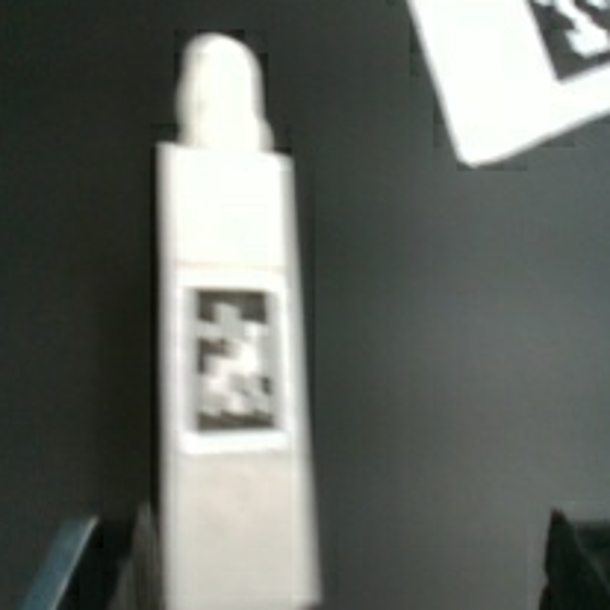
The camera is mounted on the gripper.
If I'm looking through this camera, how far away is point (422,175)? 196 mm
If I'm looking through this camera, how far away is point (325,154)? 191 mm
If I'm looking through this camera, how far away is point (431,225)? 192 mm
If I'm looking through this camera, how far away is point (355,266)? 184 mm
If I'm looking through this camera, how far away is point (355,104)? 198 mm
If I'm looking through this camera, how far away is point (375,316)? 181 mm
